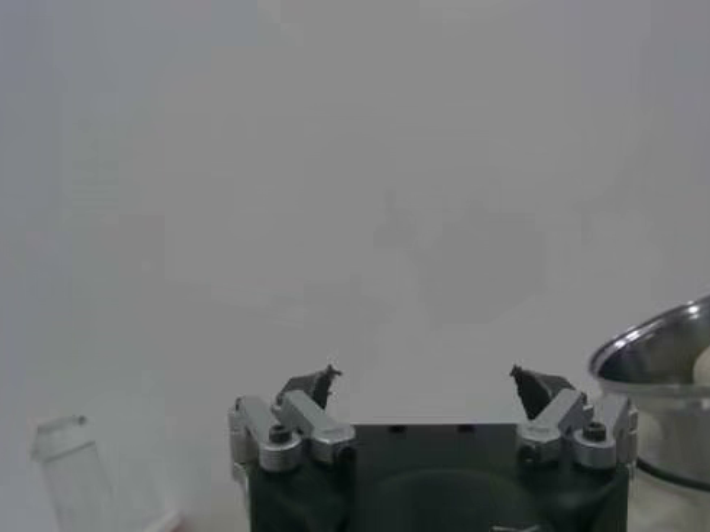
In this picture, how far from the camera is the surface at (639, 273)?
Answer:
Estimated at 27.5 in.
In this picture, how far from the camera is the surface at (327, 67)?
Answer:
Estimated at 27.0 in.
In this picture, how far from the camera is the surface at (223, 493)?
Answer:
Estimated at 29.3 in.
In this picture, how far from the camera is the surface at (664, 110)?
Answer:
Estimated at 26.5 in.
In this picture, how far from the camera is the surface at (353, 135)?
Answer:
Estimated at 27.2 in.
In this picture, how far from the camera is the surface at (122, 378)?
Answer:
Estimated at 28.8 in.
